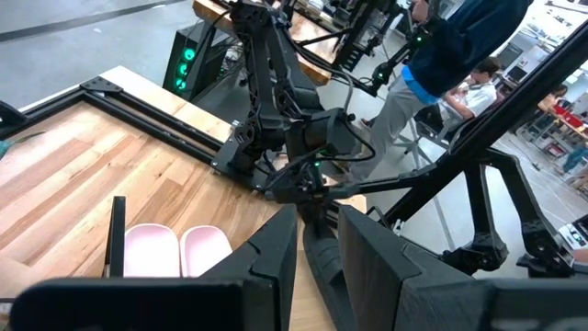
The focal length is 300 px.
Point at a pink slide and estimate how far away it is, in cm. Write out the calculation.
Position in the image: (205, 245)
Opposite edges: (181, 261), (222, 232)
Size in pixels = sqrt((222 - 181)^2 + (261 - 232)^2) = 50 px
Actual size ≈ 7.5 cm
Depth = focal length * actual size / size in pixels = 300 * 7.5 / 50 = 45.0 cm
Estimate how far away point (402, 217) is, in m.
0.678
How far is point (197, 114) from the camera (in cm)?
80.1
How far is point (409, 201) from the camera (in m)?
0.652
